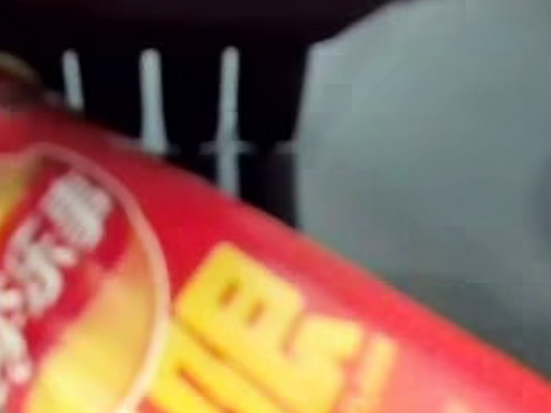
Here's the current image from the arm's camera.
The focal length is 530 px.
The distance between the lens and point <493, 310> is 22 centimetres.
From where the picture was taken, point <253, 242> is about 8 centimetres away.
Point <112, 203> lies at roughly 7 centimetres from the camera.
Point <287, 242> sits 8 centimetres from the camera.
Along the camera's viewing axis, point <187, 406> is 7 centimetres out.
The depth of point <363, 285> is 8 centimetres.
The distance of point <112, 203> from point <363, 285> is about 4 centimetres.
